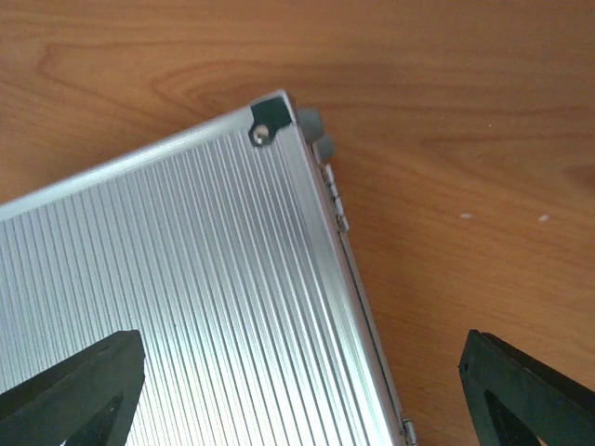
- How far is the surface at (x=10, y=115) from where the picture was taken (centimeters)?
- 25.2 cm
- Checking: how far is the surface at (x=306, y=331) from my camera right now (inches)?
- 5.2 in
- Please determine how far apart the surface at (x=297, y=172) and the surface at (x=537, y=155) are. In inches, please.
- 5.0 in
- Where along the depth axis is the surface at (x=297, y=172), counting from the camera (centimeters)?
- 13.8 cm
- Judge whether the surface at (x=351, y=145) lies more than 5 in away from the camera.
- yes
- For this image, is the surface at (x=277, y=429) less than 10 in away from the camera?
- yes
